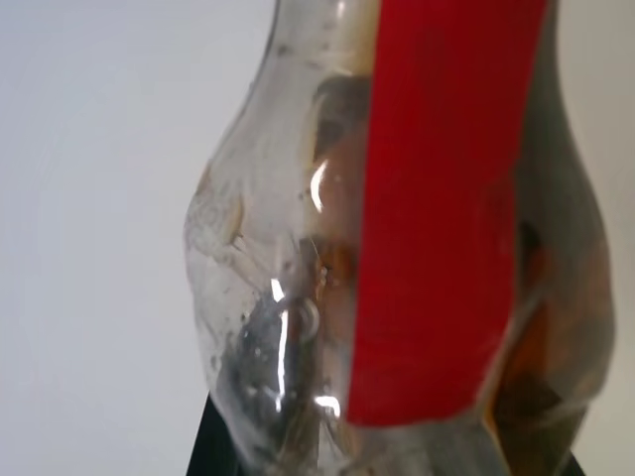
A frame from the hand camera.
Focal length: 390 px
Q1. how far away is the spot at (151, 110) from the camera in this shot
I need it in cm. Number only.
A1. 26.8

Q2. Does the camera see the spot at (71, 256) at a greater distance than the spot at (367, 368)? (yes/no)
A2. yes

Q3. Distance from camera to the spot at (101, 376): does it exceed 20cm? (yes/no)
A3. yes

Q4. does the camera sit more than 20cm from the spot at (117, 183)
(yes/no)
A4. yes

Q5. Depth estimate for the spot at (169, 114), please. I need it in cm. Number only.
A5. 26.7

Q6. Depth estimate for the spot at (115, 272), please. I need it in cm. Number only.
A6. 29.1

